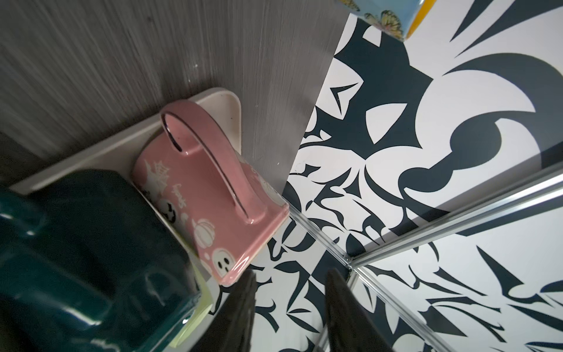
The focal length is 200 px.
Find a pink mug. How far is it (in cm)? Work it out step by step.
Location: (206, 189)
Opposite edges: (158, 135), (259, 250)
Span in the image = √((259 − 158)² + (250 − 135)²) = 153 px
Physical span ≈ 11.8 cm
Depth = focal length × physical span ÷ span in the image = 200 × 11.8 ÷ 153 = 15.4 cm
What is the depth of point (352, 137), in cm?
51.4
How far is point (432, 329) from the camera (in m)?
0.787
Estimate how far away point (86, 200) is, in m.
0.126
